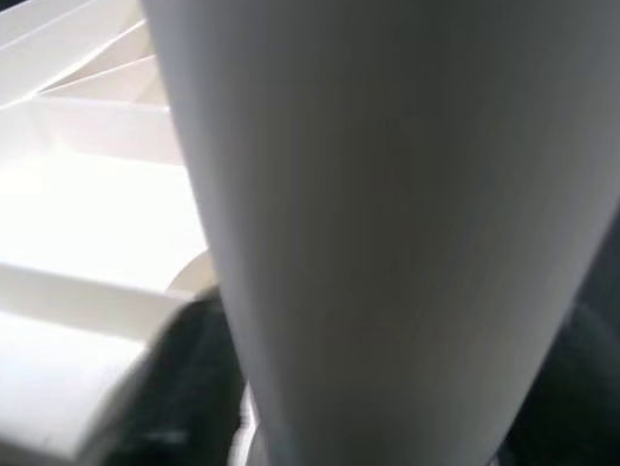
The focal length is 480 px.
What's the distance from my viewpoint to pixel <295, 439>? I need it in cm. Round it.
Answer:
Pixel <295, 439> sits about 6 centimeters away.
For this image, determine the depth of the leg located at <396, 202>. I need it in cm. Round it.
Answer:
I'd say 5 centimeters.
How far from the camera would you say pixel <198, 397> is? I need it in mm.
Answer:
Approximately 61 millimeters.
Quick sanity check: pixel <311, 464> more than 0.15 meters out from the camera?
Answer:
no
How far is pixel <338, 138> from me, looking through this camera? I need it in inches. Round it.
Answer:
Somewhere near 2 inches.
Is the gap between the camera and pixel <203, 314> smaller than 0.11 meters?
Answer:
yes
